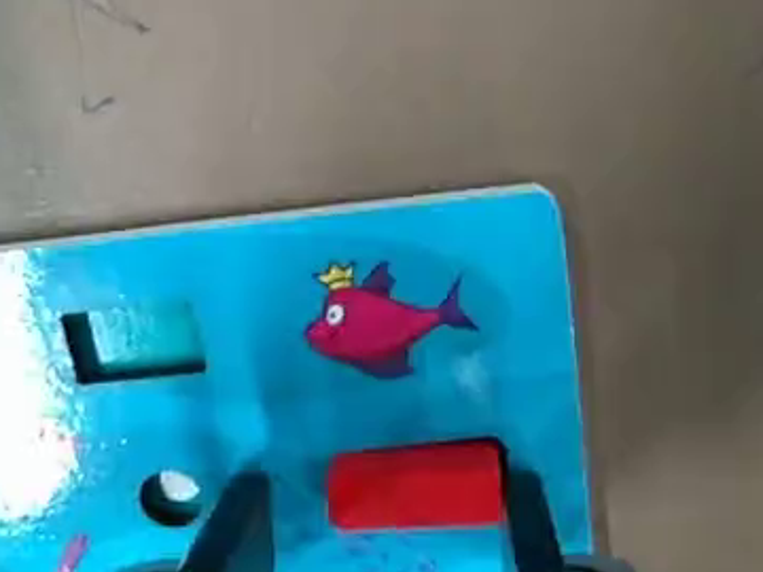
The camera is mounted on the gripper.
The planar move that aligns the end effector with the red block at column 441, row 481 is 0.4 inches right and 0.3 inches up.
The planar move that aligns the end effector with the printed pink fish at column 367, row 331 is 0.1 inches left and 1.4 inches up.
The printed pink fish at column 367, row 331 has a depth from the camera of 5.9 inches.
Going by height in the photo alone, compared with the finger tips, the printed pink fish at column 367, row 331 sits higher.
